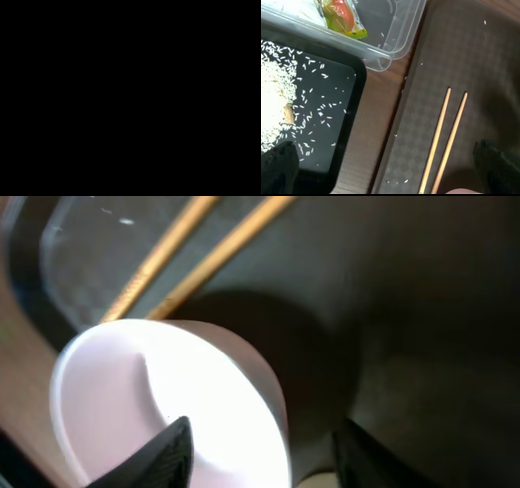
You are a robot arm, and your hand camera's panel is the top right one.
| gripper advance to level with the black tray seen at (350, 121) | 7.0 inches |
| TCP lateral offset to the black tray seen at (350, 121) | 1.9 inches left |
